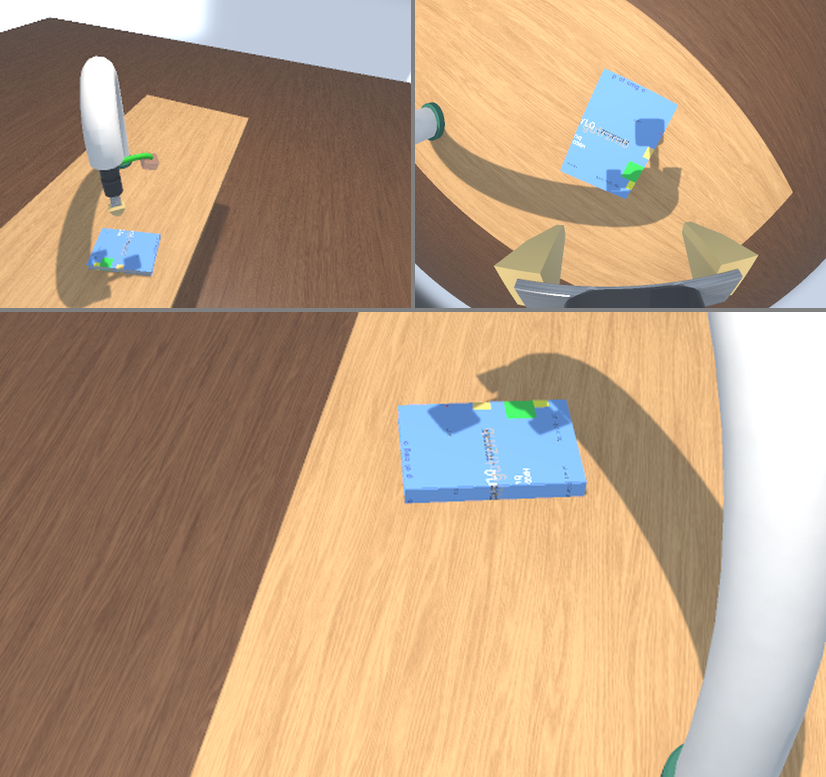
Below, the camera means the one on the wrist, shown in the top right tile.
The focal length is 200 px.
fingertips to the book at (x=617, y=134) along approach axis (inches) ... 8.6
